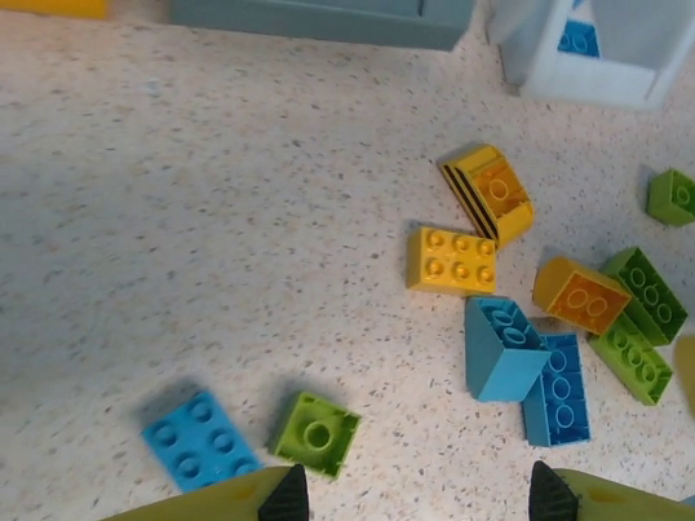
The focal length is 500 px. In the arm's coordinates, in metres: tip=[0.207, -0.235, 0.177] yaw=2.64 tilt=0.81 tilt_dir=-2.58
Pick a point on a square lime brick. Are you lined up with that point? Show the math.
Square lime brick: at (317, 433)
Going straight down, the gripper lands at: (269, 448)
Offset right in the image ≈ 0.020 m
Offset up in the image ≈ 0.007 m
Image right, in the arm's axes = (cos(yaw), sin(yaw)) = (cos(2.64), sin(2.64)) = (-0.877, 0.481)
Image up, in the arm's axes = (-sin(yaw), cos(yaw)) = (-0.481, -0.877)
Move = offset right * image right + offset up * image up = 0.020 * (-0.877, 0.481) + 0.007 * (-0.481, -0.877) = (-0.021, 0.003) m
New position = tip + move = (0.207, -0.235) + (-0.021, 0.003) = (0.186, -0.232) m
Distance to move = sqrt((-0.021)^2 + 0.003^2) = 0.021 m
Lined up (within 0.02 m)? 0.021 >= 0.02, so no
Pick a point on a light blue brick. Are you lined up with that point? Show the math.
Light blue brick: at (198, 441)
Going straight down, the gripper lands at: (269, 448)
Offset right in the image ≈ -0.031 m
Offset up in the image ≈ 0.003 m
Image right, in the arm's axes = (cos(yaw), sin(yaw)) = (cos(2.64), sin(2.64)) = (-0.877, 0.481)
Image up, in the arm's axes = (-sin(yaw), cos(yaw)) = (-0.481, -0.877)
Move = offset right * image right + offset up * image up = -0.031 * (-0.877, 0.481) + 0.003 * (-0.481, -0.877) = (0.026, -0.018) m
New position = tip + move = (0.207, -0.235) + (0.026, -0.018) = (0.233, -0.253) m
Distance to move = sqrt(0.026^2 + (-0.018)^2) = 0.032 m
Lined up (within 0.02 m)? 0.032 >= 0.02, so no
